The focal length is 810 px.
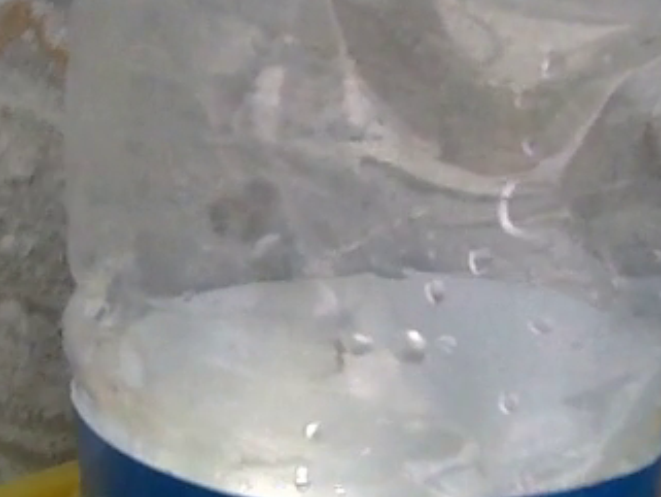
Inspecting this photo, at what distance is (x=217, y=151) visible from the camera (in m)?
0.07

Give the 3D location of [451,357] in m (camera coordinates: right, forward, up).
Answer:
(0.009, 0.058, -0.008)

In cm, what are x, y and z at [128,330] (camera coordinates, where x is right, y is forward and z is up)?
(-1.6, 6.4, -0.6)

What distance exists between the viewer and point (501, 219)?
6.4cm

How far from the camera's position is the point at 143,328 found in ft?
0.21

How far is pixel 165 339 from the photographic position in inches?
2.44

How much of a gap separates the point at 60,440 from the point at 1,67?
45 mm

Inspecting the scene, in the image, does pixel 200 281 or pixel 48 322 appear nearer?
pixel 200 281

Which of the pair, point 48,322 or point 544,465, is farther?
point 48,322

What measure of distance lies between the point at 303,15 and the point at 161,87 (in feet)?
0.05

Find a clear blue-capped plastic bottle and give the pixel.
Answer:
(384, 213)

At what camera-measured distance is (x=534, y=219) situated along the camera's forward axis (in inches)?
2.53

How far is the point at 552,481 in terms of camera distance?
0.06 meters

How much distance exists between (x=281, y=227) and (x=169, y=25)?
2.5 centimetres

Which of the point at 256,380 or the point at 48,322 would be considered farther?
the point at 48,322

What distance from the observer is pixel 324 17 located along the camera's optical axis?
73 mm

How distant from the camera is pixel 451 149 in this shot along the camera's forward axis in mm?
66
